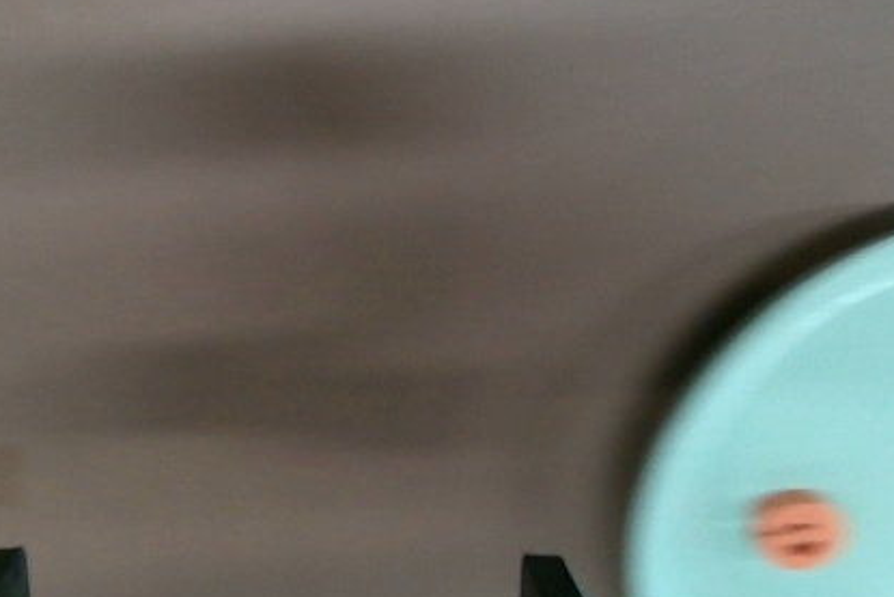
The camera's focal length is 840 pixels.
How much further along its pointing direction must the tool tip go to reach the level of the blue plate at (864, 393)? 3.3 inches
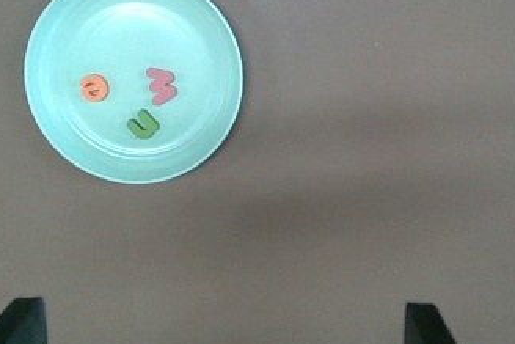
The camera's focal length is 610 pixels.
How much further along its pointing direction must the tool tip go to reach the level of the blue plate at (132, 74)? 16.3 inches
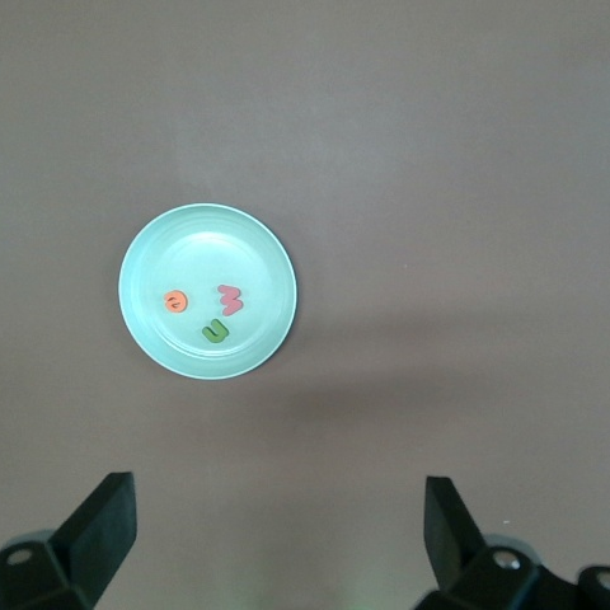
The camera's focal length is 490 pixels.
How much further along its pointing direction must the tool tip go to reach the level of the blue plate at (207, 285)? 16.2 inches
